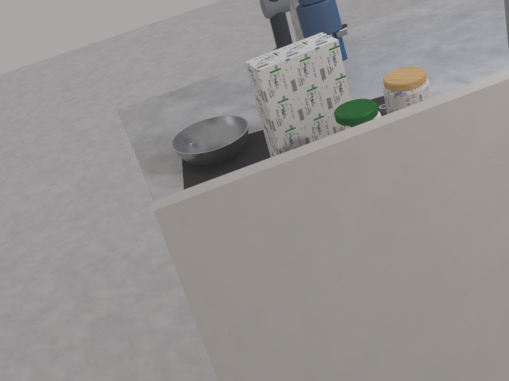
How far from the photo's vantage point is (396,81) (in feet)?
4.335

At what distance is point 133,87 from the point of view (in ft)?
15.043

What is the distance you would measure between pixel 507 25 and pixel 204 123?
0.611 metres

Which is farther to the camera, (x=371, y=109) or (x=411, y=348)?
(x=371, y=109)

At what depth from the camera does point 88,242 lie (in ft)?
10.112

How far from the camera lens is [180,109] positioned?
1.777 meters

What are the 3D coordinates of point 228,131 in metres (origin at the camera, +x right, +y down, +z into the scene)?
(-0.053, -0.121, 1.548)

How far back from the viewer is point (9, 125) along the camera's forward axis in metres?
4.552

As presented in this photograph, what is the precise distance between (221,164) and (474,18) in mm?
765

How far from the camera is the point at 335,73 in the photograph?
1.315 meters

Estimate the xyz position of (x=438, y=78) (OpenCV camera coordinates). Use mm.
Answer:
(380, -232, 1567)

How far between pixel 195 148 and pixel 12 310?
1556mm

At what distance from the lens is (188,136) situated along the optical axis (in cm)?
154.5

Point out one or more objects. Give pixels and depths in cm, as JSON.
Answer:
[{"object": "bowl", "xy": [211, 140], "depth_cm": 155.5}]

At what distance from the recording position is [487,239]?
2.780 feet

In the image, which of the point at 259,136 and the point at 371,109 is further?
the point at 259,136

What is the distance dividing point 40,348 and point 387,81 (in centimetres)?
170.0

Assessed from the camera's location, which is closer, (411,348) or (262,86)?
(411,348)
